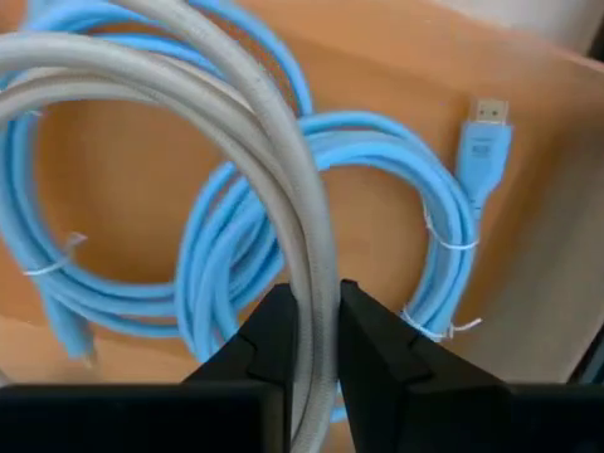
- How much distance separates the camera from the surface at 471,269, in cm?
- Roughly 21.9 cm from the viewpoint.
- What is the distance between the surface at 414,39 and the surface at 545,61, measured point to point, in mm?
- Somewhere around 61 mm.
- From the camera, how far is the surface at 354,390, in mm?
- It's roughly 81 mm from the lens.
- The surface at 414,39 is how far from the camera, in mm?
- 184 mm, roughly.
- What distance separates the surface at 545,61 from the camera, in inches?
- It's about 7.5 in away.
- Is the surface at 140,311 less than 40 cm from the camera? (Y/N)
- Y
